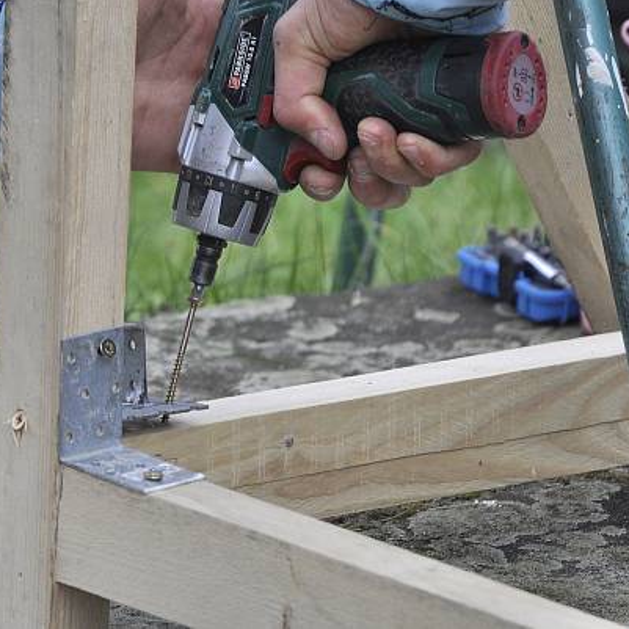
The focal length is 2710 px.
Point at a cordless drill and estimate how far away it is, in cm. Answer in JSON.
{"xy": [355, 87], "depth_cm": 147.0}
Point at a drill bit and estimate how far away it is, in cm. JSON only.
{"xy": [196, 295], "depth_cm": 157.0}
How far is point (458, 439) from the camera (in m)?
1.54
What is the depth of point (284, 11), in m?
1.52
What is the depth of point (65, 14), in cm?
137.4
